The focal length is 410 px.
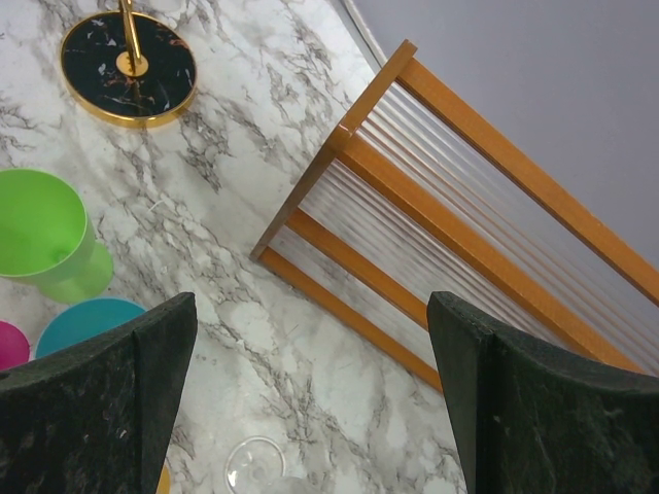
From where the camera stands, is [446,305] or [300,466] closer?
[446,305]

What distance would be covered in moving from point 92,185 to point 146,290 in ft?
0.456

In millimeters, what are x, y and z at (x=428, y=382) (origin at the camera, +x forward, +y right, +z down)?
(533, 128, 176)

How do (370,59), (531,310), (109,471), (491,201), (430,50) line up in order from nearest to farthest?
1. (109,471)
2. (531,310)
3. (491,201)
4. (430,50)
5. (370,59)

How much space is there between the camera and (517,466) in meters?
0.082

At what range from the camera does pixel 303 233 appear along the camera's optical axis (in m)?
0.373

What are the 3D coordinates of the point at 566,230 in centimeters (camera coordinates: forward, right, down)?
(30.9, 18.1, -1.5)

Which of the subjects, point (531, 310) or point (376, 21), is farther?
point (376, 21)

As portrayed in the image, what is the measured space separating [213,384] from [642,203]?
54.0cm

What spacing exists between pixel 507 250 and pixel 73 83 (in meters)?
0.504

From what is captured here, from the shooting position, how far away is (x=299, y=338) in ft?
1.660

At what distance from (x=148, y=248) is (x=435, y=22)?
502 millimetres

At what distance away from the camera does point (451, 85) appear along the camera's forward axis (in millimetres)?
610

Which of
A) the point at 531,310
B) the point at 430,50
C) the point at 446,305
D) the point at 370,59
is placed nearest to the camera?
the point at 446,305

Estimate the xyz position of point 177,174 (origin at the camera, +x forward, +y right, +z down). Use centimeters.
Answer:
(50.5, -19.2, -9.3)

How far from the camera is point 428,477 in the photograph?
0.519m

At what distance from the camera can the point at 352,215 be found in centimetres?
57.6

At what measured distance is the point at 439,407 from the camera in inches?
21.61

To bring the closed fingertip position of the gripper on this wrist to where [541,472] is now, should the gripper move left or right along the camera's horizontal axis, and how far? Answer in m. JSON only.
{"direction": "right", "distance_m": 0.046}

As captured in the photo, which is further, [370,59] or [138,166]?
[370,59]

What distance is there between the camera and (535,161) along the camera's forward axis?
0.553 m

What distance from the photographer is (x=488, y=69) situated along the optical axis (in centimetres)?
54.9

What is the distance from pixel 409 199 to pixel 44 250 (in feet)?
1.122

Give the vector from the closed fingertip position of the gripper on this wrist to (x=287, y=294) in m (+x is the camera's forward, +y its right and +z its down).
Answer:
(0.366, -0.049, 0.040)

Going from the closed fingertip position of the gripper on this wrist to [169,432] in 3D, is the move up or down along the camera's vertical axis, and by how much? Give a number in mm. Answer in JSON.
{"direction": "down", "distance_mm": 37}

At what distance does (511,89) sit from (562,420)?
1.854ft

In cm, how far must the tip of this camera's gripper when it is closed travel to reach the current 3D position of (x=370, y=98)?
15.1
